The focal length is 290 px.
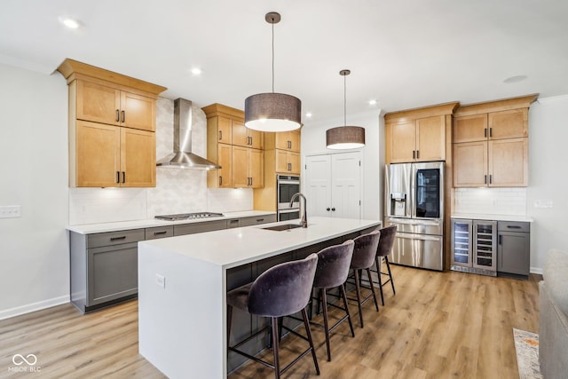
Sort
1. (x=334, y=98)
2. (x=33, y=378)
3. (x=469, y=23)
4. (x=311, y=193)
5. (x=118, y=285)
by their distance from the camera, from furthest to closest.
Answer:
(x=311, y=193), (x=334, y=98), (x=118, y=285), (x=469, y=23), (x=33, y=378)

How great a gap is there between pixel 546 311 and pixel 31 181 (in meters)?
4.61

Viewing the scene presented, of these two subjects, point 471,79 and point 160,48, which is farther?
point 471,79

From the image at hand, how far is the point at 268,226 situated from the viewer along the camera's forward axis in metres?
3.17

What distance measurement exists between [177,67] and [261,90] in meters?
1.17

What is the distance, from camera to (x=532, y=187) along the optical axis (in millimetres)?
4383

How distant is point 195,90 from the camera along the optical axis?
13.1 ft

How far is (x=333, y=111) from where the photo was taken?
16.4 ft

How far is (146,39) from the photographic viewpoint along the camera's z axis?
8.54 feet

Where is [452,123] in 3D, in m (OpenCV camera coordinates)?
(2.76, -1.08, 4.74)

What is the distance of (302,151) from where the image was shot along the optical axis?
5.98 meters

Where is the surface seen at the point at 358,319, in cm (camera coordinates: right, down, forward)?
(73, 128, 286)

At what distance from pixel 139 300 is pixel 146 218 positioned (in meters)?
2.12

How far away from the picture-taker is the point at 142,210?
13.2 ft

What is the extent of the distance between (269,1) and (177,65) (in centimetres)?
148

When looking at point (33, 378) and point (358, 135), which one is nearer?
point (33, 378)

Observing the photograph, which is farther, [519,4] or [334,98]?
[334,98]

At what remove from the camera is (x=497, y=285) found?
3.85 metres

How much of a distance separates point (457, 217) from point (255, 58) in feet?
12.4

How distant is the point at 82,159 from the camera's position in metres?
3.21

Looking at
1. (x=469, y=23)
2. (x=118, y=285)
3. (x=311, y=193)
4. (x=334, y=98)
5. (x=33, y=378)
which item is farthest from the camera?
(x=311, y=193)

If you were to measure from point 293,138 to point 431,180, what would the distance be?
2640mm

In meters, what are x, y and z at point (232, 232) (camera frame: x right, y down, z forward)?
(-0.48, 0.40, 2.73)
